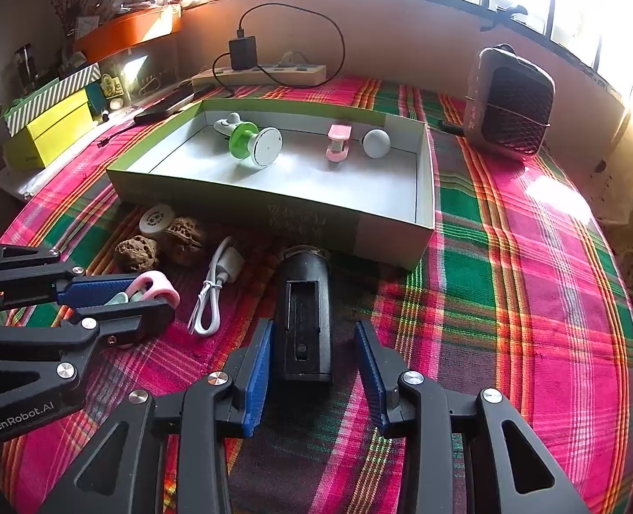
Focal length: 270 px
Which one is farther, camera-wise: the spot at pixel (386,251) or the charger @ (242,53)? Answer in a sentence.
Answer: Out of the spot at pixel (386,251) and the charger @ (242,53), the one further from the camera is the charger @ (242,53).
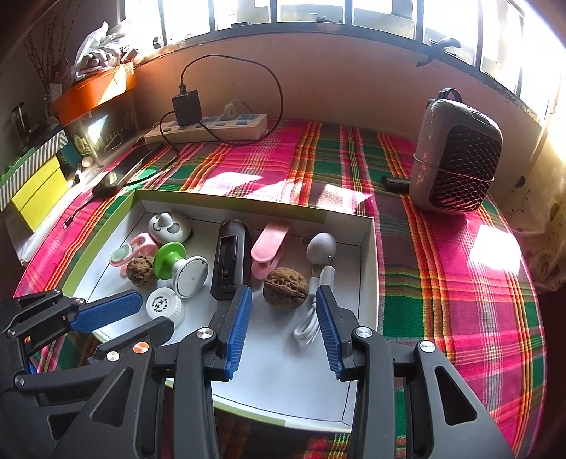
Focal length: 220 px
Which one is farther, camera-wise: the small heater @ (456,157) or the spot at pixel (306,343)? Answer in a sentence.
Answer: Out of the small heater @ (456,157) and the spot at pixel (306,343), the one further from the camera is the small heater @ (456,157).
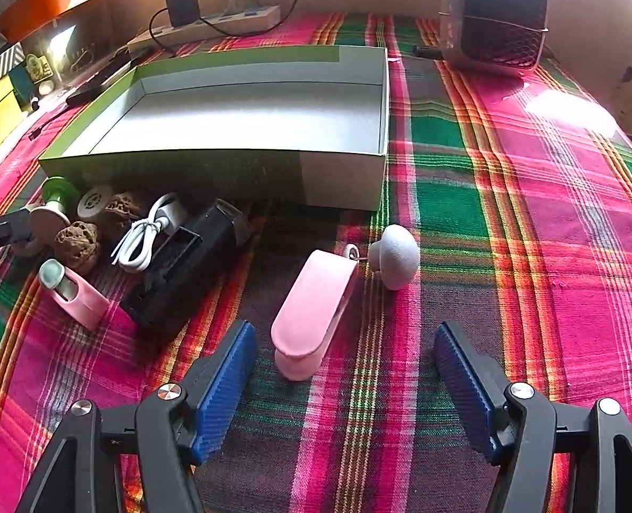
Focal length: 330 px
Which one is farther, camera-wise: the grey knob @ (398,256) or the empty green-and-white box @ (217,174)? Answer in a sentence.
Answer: Out of the grey knob @ (398,256) and the empty green-and-white box @ (217,174), the one further from the camera is the empty green-and-white box.
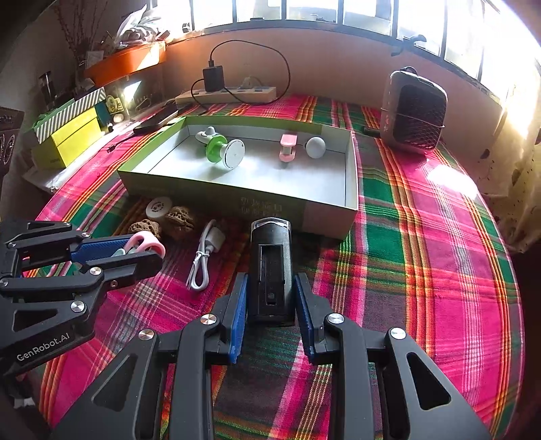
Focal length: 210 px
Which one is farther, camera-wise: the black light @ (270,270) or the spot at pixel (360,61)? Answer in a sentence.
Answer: Out of the black light @ (270,270) and the spot at pixel (360,61), the one further from the camera is the spot at pixel (360,61).
